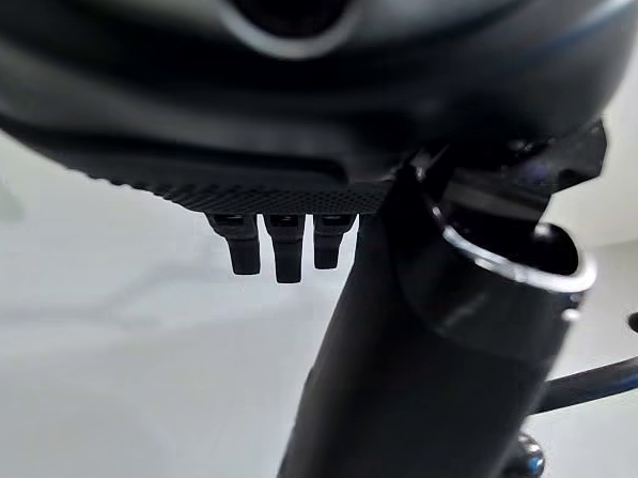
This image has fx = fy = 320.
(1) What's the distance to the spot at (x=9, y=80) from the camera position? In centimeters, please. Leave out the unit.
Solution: 4.5
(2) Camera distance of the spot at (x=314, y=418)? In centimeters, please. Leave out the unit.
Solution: 8.3
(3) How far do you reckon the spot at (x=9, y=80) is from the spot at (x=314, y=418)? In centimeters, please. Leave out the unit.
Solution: 8.8
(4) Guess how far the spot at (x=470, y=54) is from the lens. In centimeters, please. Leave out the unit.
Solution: 4.6
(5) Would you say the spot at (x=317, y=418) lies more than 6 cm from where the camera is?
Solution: Yes
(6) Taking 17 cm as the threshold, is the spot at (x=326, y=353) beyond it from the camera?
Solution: No
